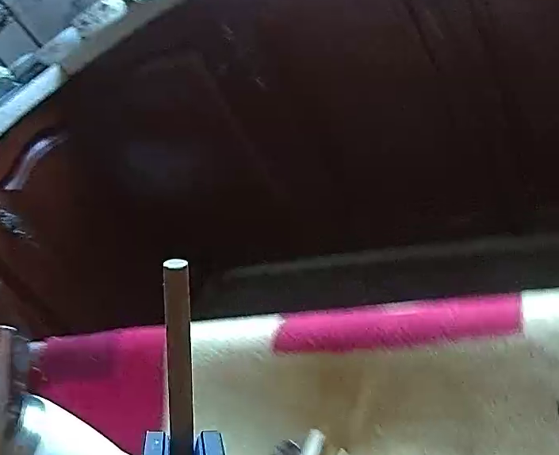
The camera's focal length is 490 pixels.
[request] Straight-line distance, point column 7, row 112 to point column 548, row 234 in centimeters? Leave out the unit.
[reply] 115.2
[request] is point column 361, row 252 further away than 280 cm from cam
[reply] no
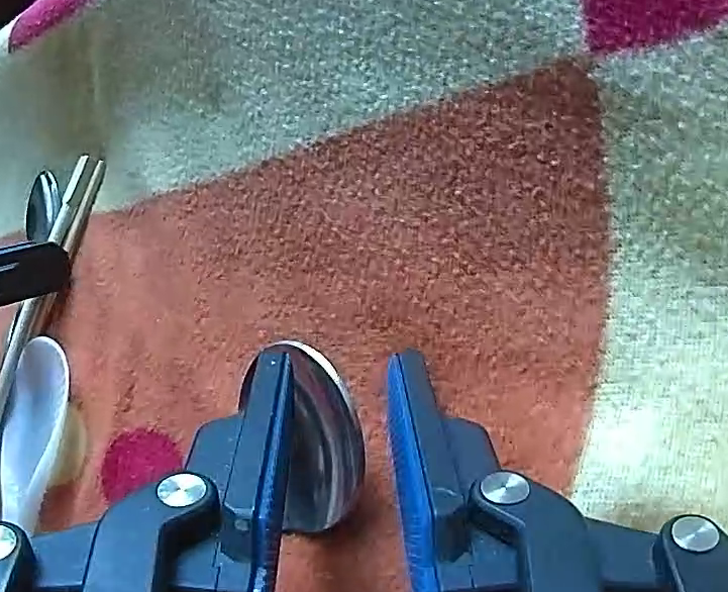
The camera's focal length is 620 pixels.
[request] Straight-line distance, point column 689, row 96 to point column 657, row 133 in centimeters? Leave out the unit.
[reply] 1.0
[request] is point column 635, row 579 further away than 17 cm from cam
[reply] no
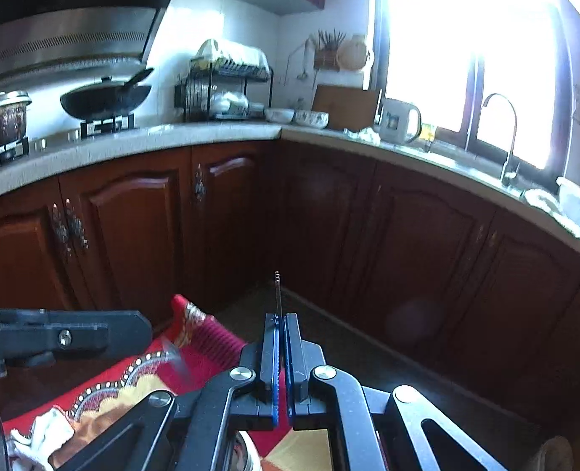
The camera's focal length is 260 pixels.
[request] Straight-line distance, point column 103, row 414 to point column 356, row 51 in centimeters? Leave out the unit.
[reply] 165.6
[request] is point column 103, row 414 further away than 10 cm from cam
[reply] yes
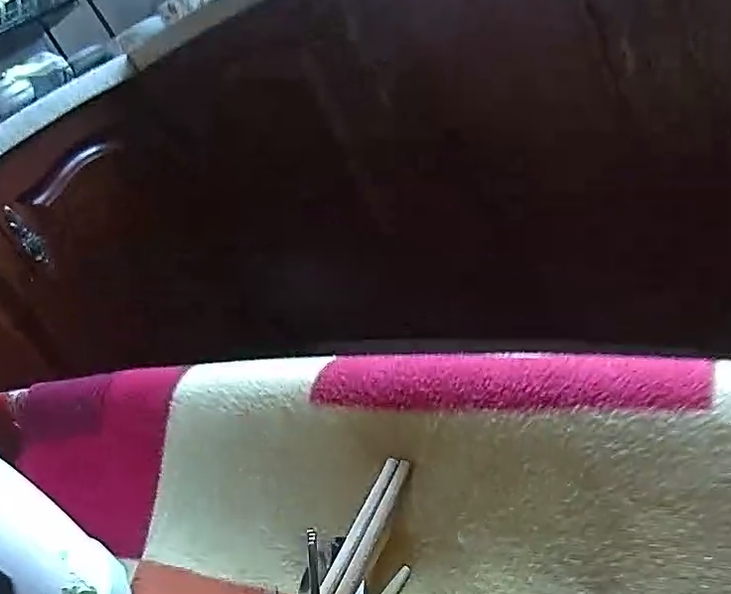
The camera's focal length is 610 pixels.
[request] Straight-line distance, point column 532, row 415 to point column 407, row 249 in centimeters? Leave out the unit.
[reply] 85.9
[request] is point column 532, row 415 further away than 30 cm from cam
[reply] no
